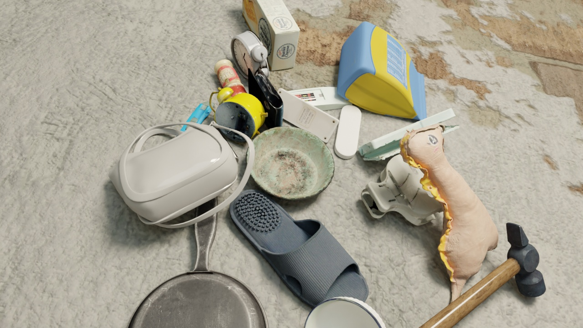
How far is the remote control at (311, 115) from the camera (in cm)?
81.9
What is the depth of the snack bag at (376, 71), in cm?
89.4
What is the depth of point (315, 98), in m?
0.854
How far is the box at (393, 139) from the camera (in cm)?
81.2
